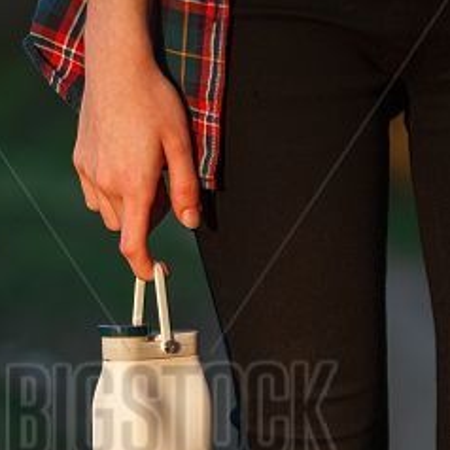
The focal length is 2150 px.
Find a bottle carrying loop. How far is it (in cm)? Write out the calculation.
Location: (161, 307)
Opposite edges: (154, 263), (167, 354)
Size in pixels = √((167 − 154)² + (354 − 263)²) = 92 px
Physical size ≈ 6.1 cm
Distance = focal length × physical size / size in pixels = 2150 × 6.1 / 92 = 142.6 cm
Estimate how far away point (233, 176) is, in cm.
138.4
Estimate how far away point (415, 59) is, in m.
1.356
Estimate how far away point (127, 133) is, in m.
1.386
